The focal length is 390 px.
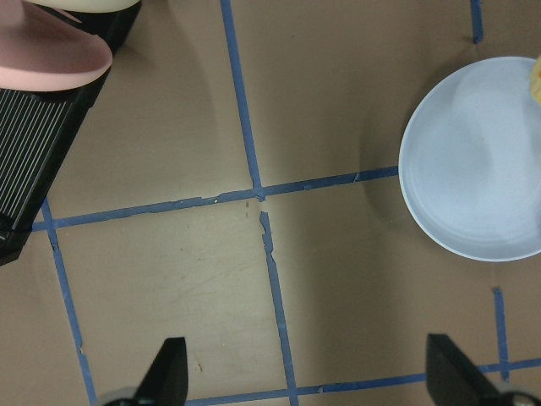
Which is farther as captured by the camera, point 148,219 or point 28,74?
point 148,219

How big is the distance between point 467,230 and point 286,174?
0.201 meters

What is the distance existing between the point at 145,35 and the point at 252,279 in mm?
283

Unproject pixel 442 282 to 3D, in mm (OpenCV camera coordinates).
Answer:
(185, 88, 429)

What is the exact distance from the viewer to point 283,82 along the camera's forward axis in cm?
40.4

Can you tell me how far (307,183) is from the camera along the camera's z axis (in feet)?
1.375

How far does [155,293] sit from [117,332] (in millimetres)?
68

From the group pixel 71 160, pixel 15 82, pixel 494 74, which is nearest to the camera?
pixel 15 82

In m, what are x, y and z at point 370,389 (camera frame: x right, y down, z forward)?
(0.112, 0.217, 0.453)

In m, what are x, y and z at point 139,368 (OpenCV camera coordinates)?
(-0.159, 0.197, 0.462)

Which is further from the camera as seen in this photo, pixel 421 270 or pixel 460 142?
pixel 421 270

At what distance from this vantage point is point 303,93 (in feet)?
1.327

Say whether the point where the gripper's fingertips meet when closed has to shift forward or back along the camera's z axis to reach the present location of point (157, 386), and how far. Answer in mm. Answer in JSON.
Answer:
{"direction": "back", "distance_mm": 47}

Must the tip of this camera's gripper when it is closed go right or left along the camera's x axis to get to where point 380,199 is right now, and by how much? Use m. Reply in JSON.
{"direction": "right", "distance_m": 0.102}

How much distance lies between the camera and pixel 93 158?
1.393ft

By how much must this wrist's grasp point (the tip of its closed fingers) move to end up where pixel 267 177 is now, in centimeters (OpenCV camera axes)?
(-1.9, -8.5, 25.9)

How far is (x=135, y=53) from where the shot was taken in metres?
0.406

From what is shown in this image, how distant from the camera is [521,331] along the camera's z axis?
433 millimetres

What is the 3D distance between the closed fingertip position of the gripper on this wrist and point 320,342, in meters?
0.307

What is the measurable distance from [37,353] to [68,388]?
0.056m

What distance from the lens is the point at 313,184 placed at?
419mm

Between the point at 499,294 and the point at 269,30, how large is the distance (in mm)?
375

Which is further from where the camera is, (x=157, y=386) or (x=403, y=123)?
(x=403, y=123)

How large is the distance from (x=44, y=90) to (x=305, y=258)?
0.954 ft

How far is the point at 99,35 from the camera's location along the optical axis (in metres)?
0.386

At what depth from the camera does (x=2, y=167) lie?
16.30 inches

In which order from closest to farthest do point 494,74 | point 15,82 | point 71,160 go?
point 15,82 → point 494,74 → point 71,160
